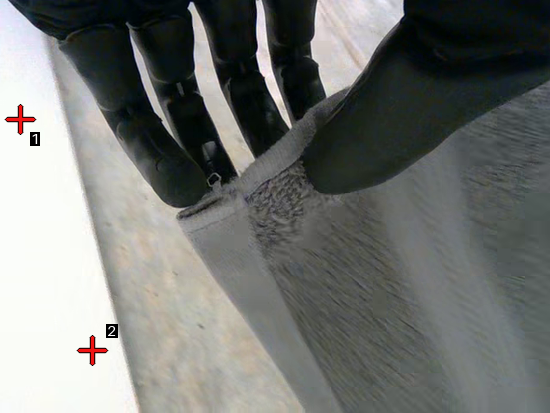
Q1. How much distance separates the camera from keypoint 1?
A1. 545 mm

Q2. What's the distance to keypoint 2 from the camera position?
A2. 475 mm

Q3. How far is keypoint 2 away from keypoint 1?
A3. 382 mm

